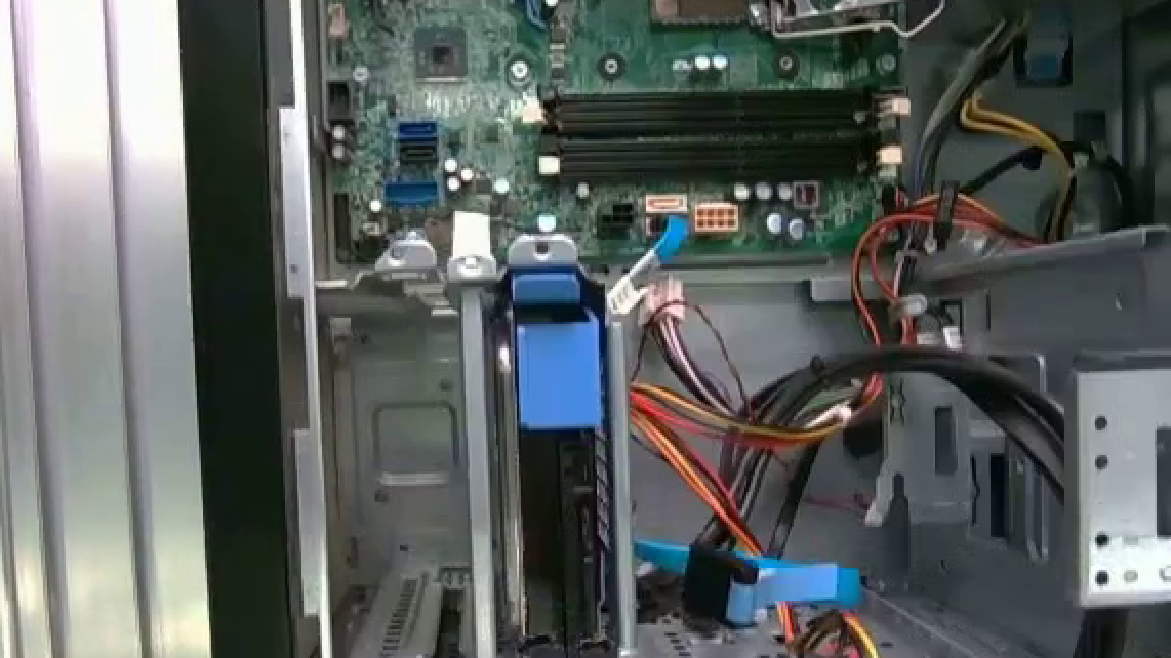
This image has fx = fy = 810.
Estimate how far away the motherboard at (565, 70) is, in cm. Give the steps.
True span ≈ 24.8 cm
Opposite edges: (327, 70), (901, 70)
Apparent span = 901 - 327 = 574 px
Depth = focal length × true span / apparent span = 810 × 24.8 / 574 = 35.0 cm
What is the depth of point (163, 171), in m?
0.357
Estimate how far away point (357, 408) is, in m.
0.361
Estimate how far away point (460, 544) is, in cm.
36.3
